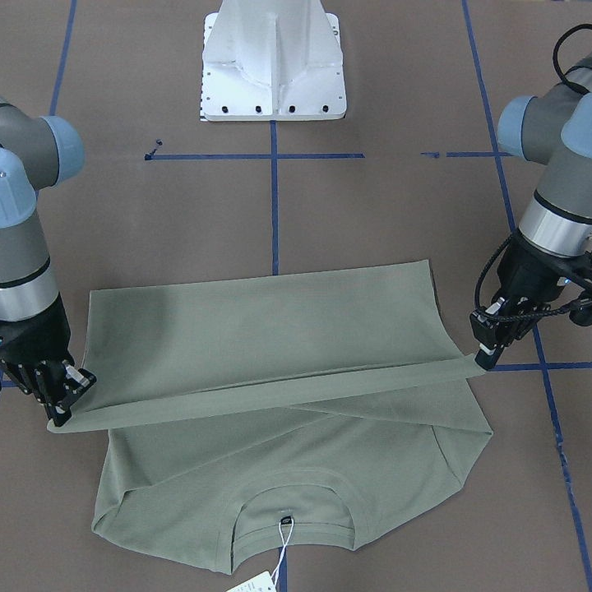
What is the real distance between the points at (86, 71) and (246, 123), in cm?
32.6
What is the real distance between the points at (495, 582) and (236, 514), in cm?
34.6
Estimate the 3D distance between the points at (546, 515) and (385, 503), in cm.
21.7
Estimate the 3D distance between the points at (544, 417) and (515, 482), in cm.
10.8
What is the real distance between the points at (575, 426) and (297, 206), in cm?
54.7
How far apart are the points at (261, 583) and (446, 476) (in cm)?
27.9
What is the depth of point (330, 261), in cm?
91.8
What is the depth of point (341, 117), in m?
1.030
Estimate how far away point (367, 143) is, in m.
1.019
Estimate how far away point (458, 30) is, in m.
1.146
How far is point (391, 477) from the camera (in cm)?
77.5
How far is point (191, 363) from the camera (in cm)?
81.1
